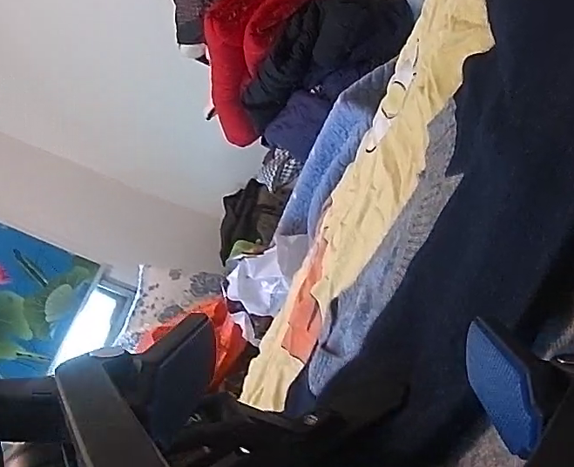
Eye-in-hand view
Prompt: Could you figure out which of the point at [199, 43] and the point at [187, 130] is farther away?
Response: The point at [187, 130] sits farther back.

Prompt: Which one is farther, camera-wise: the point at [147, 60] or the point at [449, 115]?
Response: That would be the point at [147, 60].

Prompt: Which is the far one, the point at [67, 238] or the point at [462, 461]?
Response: The point at [67, 238] is farther.

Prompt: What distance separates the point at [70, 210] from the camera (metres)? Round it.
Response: I'd estimate 3.0 m.

